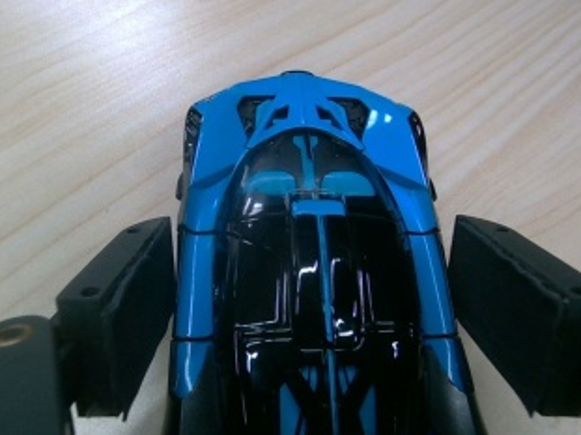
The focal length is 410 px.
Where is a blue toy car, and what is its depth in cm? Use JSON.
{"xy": [318, 355], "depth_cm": 6.9}
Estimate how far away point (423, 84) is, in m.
0.155
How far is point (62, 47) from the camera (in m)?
0.158
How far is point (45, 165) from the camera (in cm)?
13.3
